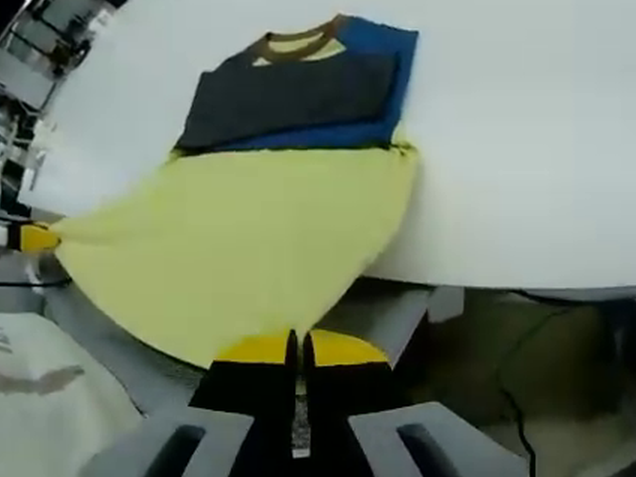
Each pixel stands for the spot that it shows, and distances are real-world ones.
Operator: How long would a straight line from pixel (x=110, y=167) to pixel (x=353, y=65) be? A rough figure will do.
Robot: Between pixel (x=110, y=167) and pixel (x=353, y=65), the distance is 521 mm.
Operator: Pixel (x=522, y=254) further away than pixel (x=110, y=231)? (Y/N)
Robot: N
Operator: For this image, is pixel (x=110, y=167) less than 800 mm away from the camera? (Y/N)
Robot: Y
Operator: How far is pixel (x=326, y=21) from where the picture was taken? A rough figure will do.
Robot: The estimated depth of pixel (x=326, y=21) from the camera is 360 mm.
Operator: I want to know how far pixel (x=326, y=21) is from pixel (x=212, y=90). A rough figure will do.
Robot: The distance of pixel (x=326, y=21) from pixel (x=212, y=90) is about 196 mm.
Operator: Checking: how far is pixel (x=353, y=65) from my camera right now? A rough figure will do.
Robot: Looking through the camera, pixel (x=353, y=65) is about 313 mm away.
